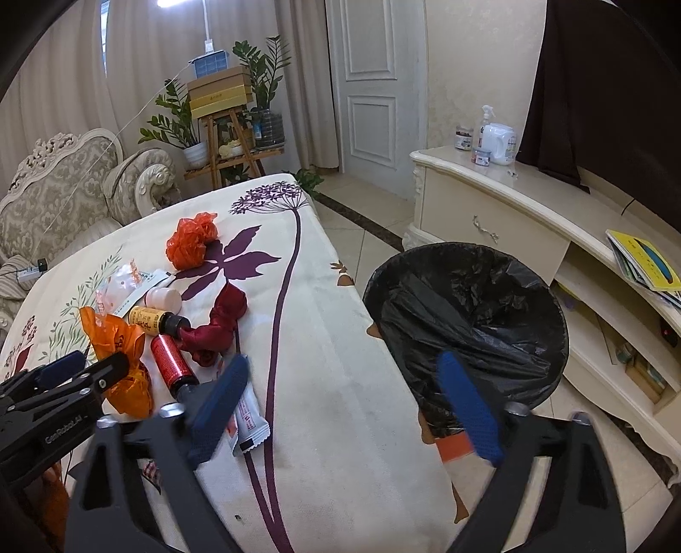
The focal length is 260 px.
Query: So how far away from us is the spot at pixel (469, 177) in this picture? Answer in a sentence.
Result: The distance between the camera and the spot at pixel (469, 177) comes out to 71.4 centimeters.
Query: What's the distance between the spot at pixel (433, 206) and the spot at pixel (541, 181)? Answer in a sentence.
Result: The segment joining the spot at pixel (433, 206) and the spot at pixel (541, 181) has a length of 45.3 centimeters.
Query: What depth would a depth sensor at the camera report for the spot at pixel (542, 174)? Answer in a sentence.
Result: From the lens, the spot at pixel (542, 174) is about 76.1 centimeters away.
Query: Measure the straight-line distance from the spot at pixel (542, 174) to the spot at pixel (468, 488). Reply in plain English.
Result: Straight-line distance, the spot at pixel (542, 174) to the spot at pixel (468, 488): 114.0 centimeters.
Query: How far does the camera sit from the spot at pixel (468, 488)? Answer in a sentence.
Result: Seen from the camera, the spot at pixel (468, 488) lies at a depth of 49.2 centimeters.
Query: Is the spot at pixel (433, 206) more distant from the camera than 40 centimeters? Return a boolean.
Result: true
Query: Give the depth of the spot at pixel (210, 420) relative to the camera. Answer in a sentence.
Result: The depth of the spot at pixel (210, 420) is 6.8 centimeters.
